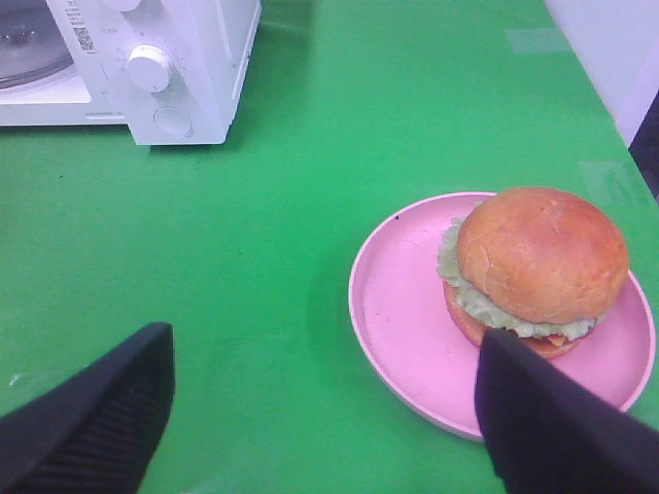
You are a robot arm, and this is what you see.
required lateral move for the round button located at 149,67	left
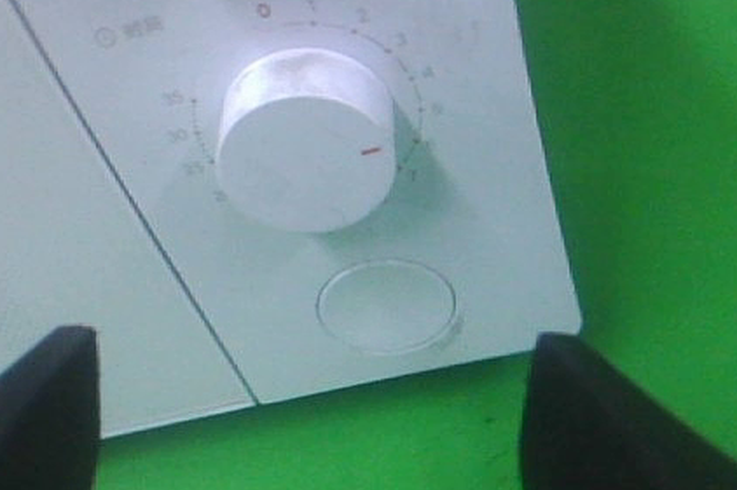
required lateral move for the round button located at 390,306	right
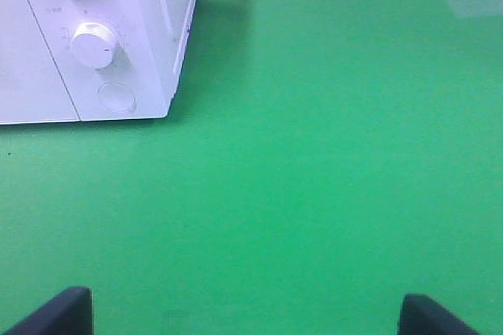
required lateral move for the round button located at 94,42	left
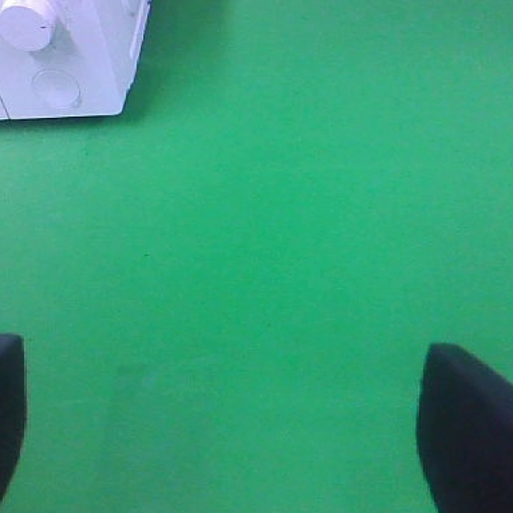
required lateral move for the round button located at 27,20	left
